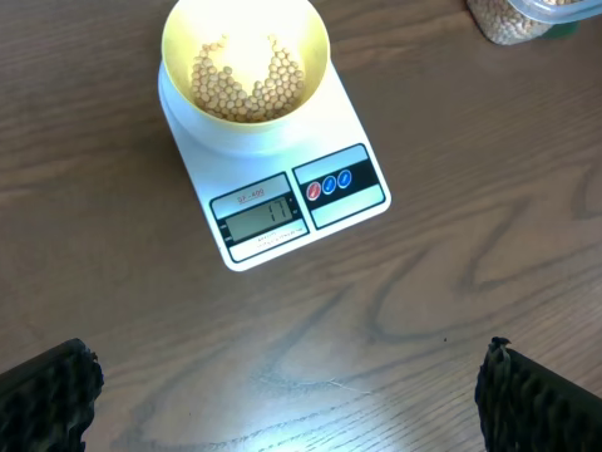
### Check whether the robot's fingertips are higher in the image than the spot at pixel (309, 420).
yes

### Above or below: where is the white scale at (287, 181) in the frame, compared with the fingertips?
above

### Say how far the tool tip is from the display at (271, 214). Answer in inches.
10 in

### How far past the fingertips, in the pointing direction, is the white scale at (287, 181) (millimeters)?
248 mm

